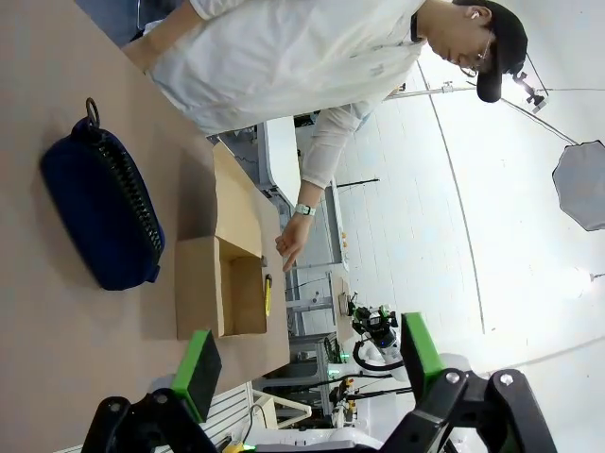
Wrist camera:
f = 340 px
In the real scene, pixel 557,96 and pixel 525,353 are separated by 3583 mm, point to point.
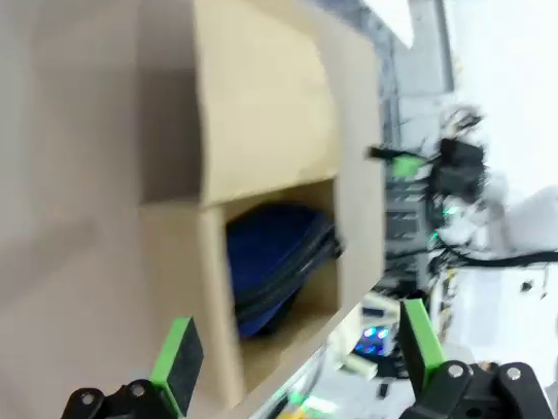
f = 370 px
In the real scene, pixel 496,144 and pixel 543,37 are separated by 1295 mm, point to point.
